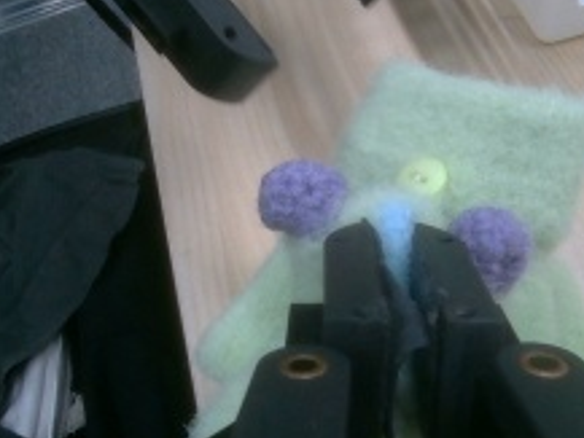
Comparing how far the spot at [528, 189] and the spot at [501, 372] are from the camera, the nearer is the spot at [501, 372].
Between the spot at [200, 4] and the spot at [372, 372], the one that lies farther from the camera is the spot at [200, 4].
The camera sees the spot at [464, 310] at a depth of 7 cm.
